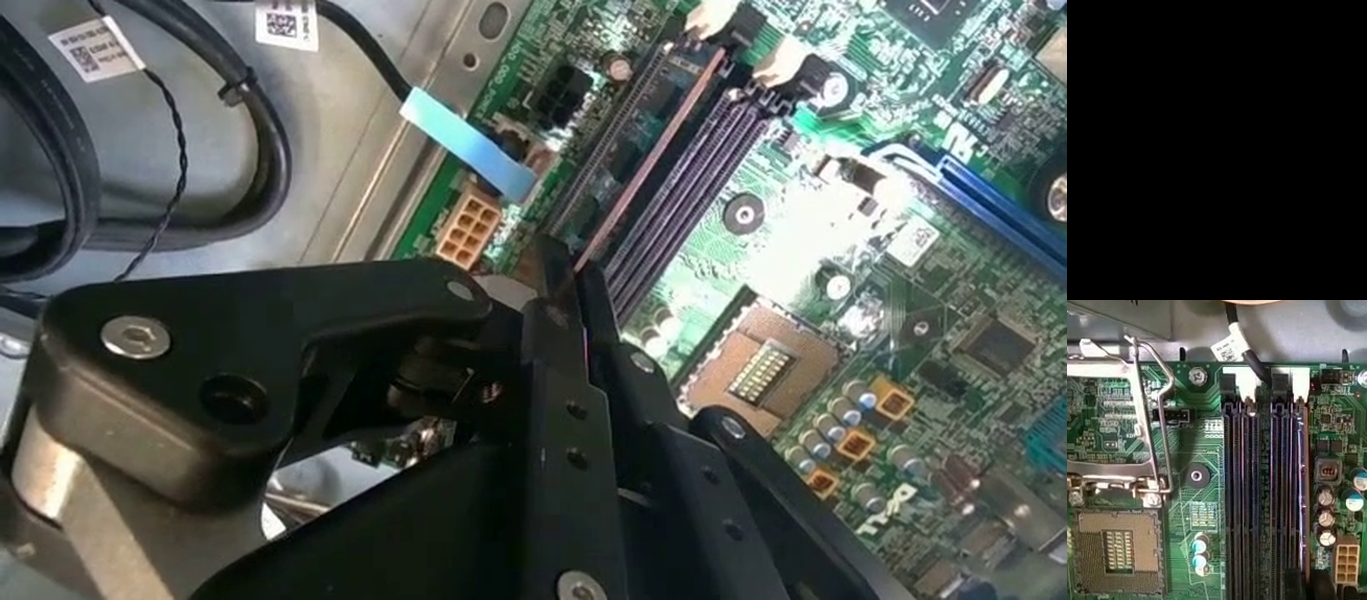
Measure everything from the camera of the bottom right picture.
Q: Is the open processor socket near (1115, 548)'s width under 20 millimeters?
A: No.
